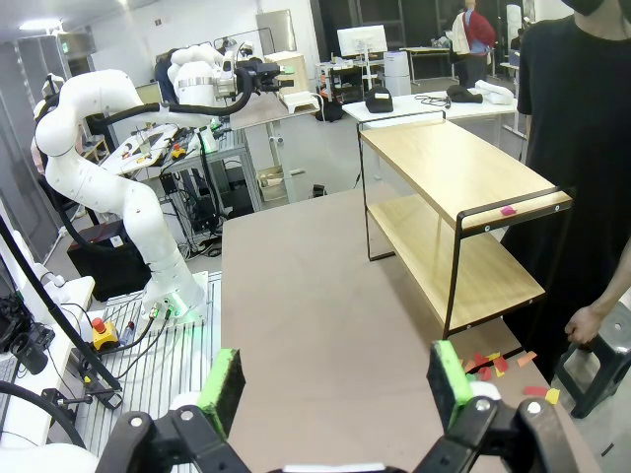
Which of the two, the spot at pixel (345, 71) or the spot at pixel (335, 241), is further from the camera? spot at pixel (345, 71)
How far away does the spot at pixel (289, 441) sit from the point where this was shot, in feet? 1.8
How far is the spot at pixel (98, 63) from where the picture was taken, in feet? 13.3
How far from the camera would you say the spot at pixel (116, 163) is, in feet? 8.1
